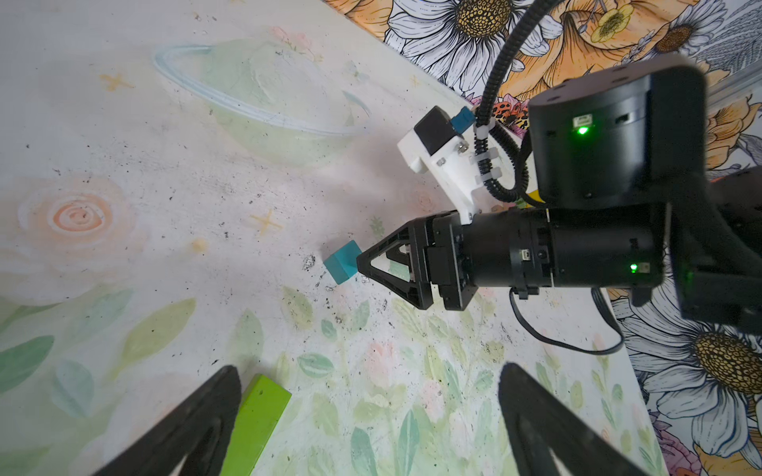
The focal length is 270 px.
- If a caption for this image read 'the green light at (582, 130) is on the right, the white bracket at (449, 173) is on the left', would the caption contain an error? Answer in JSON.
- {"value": "no"}
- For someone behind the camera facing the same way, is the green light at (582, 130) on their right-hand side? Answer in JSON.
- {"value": "yes"}
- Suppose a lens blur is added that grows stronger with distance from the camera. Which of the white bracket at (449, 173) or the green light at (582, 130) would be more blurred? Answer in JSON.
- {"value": "the white bracket"}
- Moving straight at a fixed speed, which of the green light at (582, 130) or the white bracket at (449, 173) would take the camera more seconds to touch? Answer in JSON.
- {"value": "the white bracket"}
